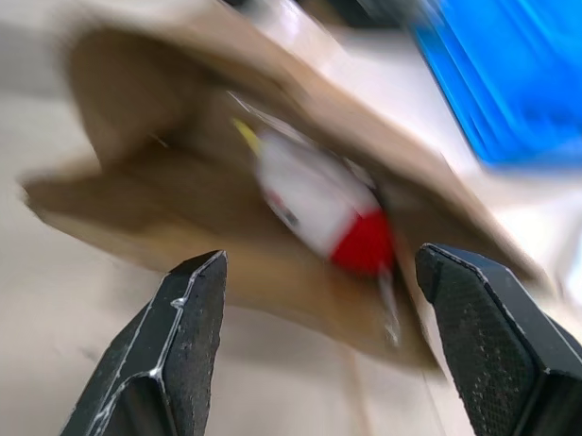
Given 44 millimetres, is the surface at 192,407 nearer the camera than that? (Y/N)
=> N
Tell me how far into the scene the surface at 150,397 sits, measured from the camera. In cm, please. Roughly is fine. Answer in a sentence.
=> In this image, the depth of the surface at 150,397 is roughly 6 centimetres.
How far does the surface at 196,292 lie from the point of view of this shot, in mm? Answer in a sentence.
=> The surface at 196,292 has a depth from the camera of 76 millimetres.
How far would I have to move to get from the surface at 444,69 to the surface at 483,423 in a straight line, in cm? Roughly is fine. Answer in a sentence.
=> The vector from the surface at 444,69 to the surface at 483,423 has a length of 45 centimetres.
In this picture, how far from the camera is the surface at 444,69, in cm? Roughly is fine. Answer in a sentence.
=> Measured from the camera, the surface at 444,69 is 44 centimetres away.
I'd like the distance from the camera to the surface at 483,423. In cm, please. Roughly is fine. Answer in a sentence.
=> Relative to the camera, the surface at 483,423 sits at a depth of 7 centimetres.
